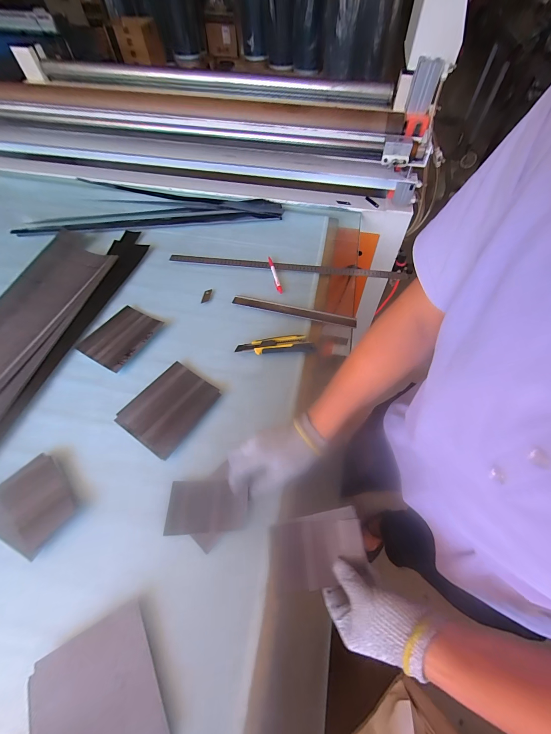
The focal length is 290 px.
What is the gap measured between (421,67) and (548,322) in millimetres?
981

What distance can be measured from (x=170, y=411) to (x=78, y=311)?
0.359 meters

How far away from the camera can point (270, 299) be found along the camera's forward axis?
0.697m

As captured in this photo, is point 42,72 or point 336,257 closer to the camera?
point 336,257

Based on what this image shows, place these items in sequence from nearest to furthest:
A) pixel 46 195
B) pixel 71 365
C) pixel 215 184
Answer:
pixel 71 365 < pixel 215 184 < pixel 46 195

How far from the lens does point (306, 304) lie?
2.246ft

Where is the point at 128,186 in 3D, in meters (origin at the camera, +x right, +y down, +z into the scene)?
(-0.510, -0.635, 1.032)

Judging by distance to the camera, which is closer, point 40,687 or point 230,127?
point 40,687

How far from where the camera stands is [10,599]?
424mm

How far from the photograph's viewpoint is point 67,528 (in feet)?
1.512

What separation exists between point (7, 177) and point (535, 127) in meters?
1.713

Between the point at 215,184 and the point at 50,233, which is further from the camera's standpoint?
the point at 215,184

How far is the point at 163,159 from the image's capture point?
0.950m

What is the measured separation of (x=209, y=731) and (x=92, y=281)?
82.2 centimetres

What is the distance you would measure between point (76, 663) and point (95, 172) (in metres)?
1.348

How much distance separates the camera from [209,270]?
772 mm

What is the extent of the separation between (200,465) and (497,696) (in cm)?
42.5

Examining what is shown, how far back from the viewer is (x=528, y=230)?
18.1 cm

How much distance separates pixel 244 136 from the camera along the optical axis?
83.1 centimetres

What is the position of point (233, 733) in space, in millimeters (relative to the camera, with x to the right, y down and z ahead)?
(-45, 411, 348)

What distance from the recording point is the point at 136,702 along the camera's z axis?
363 mm

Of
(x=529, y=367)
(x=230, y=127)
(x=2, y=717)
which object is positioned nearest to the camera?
(x=529, y=367)

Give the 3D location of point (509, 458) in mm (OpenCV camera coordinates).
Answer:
(168, 65, 202)
